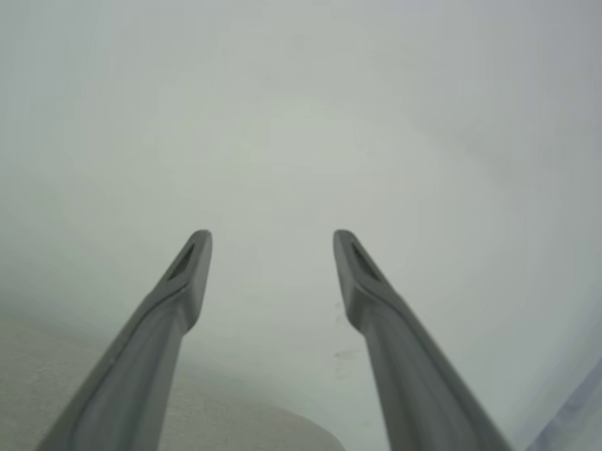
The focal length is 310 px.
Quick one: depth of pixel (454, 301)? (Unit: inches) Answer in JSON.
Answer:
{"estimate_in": 23.5}
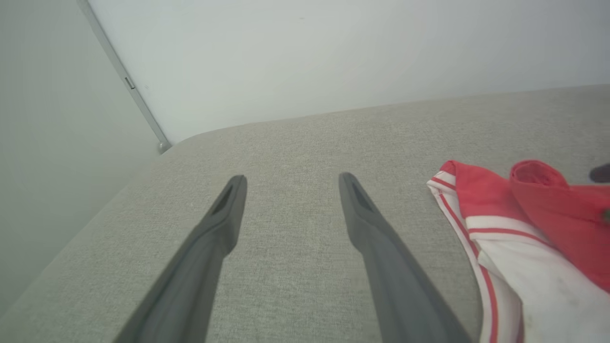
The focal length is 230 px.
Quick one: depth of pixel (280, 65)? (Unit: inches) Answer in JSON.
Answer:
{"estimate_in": 24.5}
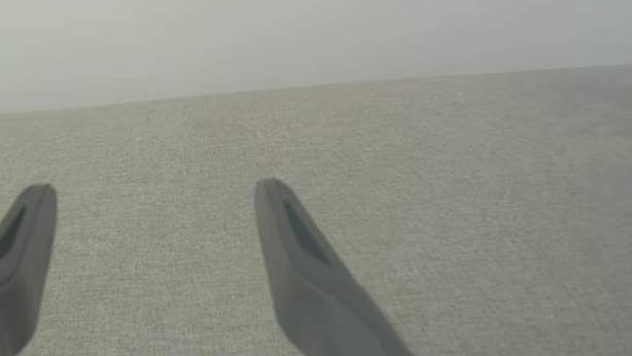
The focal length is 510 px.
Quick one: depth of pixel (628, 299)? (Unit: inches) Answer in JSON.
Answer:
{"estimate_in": 11.1}
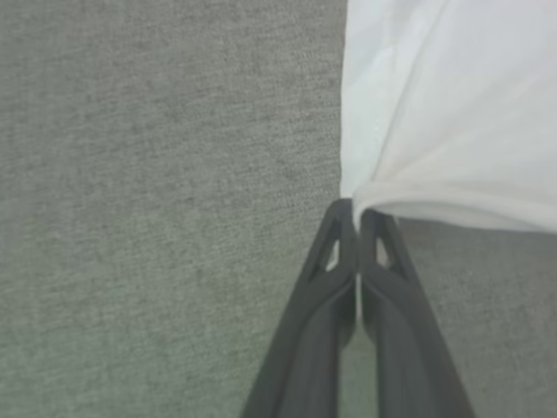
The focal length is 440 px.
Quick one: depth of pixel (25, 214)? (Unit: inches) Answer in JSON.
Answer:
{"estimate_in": 6.2}
